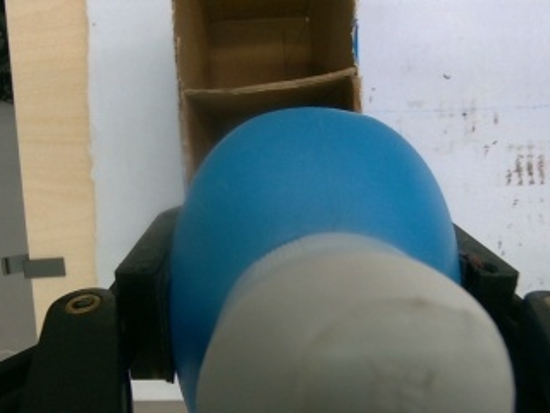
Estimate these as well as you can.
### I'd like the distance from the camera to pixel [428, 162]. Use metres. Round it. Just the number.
0.38

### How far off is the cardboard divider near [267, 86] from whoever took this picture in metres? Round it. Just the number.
0.20

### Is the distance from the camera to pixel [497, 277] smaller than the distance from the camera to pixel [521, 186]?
Yes

